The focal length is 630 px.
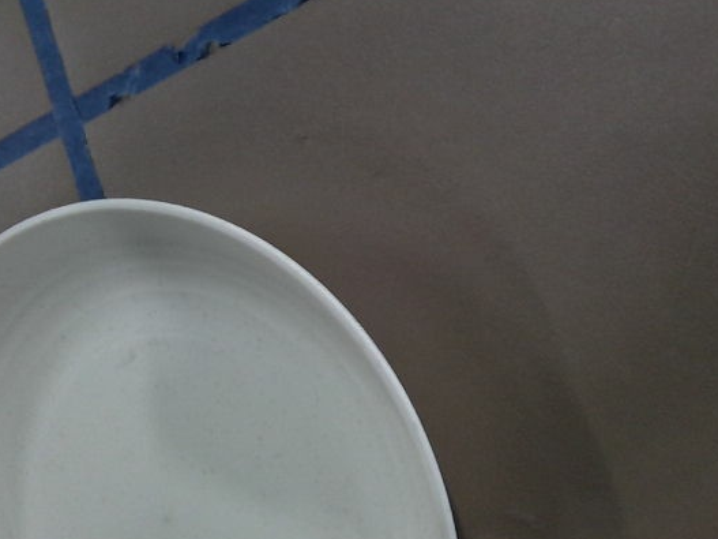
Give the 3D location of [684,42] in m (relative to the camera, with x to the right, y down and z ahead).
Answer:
(0.081, -0.056, 0.152)

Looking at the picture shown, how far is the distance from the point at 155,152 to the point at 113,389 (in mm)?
80

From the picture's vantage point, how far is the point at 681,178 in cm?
15.4

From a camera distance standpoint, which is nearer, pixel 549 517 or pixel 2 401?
pixel 549 517

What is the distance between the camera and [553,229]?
0.165 meters

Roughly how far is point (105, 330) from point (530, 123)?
151 mm

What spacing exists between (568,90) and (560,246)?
0.134 feet

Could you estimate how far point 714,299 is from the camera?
0.500ft

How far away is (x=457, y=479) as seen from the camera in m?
0.177

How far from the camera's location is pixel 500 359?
6.74 inches

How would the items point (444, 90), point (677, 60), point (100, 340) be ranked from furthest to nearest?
point (100, 340), point (444, 90), point (677, 60)

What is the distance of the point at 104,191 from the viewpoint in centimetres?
21.7

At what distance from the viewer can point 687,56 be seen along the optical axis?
152 mm

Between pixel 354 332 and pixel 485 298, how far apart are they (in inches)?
1.47

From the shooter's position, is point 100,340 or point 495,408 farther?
point 100,340

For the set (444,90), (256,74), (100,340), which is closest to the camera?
(444,90)

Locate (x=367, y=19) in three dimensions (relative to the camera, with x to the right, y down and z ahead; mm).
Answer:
(2, -72, 181)

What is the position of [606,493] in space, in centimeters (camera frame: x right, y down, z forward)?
(6.5, 5.9, 16.3)

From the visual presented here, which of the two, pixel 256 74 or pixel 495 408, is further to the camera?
pixel 256 74

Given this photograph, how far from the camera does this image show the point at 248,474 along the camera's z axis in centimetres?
19.7

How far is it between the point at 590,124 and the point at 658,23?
29 mm

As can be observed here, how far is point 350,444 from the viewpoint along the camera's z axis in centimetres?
18.3
